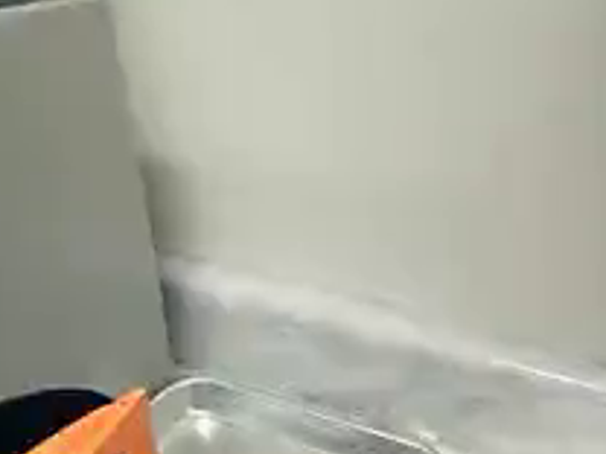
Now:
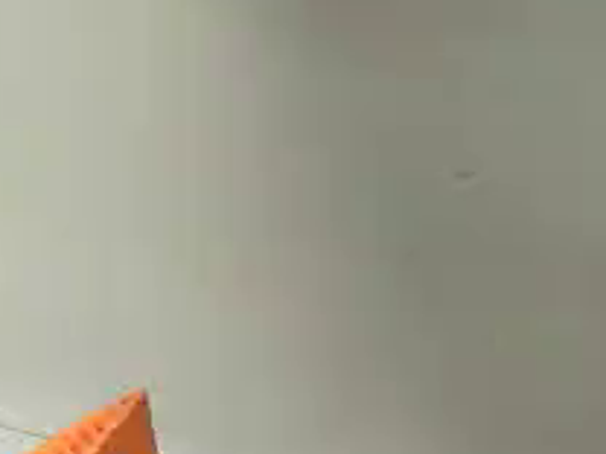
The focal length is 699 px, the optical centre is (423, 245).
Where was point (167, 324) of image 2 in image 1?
[494, 202]
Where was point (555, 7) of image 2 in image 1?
out of view
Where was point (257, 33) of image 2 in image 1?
out of view
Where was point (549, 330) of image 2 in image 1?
out of view
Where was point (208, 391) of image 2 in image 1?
[513, 259]
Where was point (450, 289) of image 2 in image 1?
out of view
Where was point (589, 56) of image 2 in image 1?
out of view
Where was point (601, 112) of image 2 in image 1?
out of view
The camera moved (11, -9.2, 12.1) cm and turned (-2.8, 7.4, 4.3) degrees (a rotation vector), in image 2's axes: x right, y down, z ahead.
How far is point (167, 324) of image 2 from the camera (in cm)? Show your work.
In image 1: (494, 202)
Lens distortion: small
Corrected for the turn = (494, 202) rotated by (2.8, -7.4, -4.3) degrees = (399, 166)
Shift in x = 399 - 167 = 232 px
Pixels from centre = 399 - 423 = -24 px
Depth = (focal length * move right - pixels from centre * move ahead) / shift = (699 * 11 - (-24) * 12.1) / 232 = (7689 - (-290.4)) / 232 = 7979.4 / 232 = 34.4 cm
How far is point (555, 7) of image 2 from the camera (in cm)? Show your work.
In image 1: out of view, so can't triangulate
Depth: about 23.0 cm
